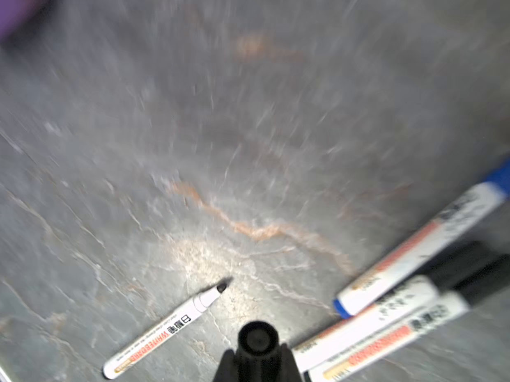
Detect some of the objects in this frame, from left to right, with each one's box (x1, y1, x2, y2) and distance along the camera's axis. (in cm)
1. white marker: [103, 280, 230, 379]; 19.1 cm
2. white marker: [292, 242, 498, 373]; 15.6 cm

